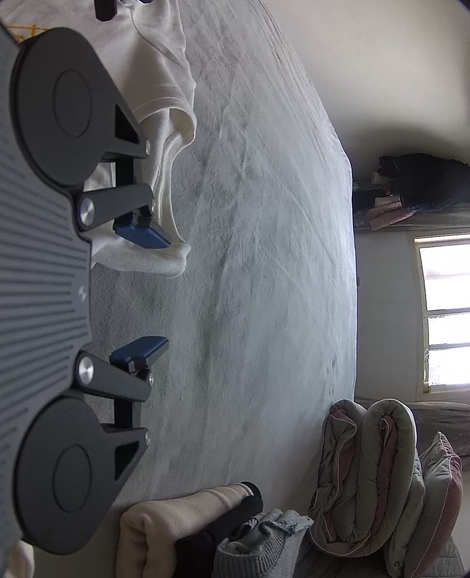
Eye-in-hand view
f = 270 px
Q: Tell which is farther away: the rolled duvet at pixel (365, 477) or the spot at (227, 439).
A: the rolled duvet at pixel (365, 477)
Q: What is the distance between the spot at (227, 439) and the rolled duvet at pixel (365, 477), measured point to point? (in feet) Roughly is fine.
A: 2 ft
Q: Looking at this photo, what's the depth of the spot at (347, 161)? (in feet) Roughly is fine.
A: 5 ft
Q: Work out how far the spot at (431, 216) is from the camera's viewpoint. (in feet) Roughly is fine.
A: 6 ft
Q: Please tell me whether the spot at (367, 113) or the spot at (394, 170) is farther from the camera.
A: the spot at (394, 170)
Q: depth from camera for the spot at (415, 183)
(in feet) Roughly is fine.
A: 6 ft
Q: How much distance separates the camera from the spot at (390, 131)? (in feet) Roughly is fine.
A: 6 ft
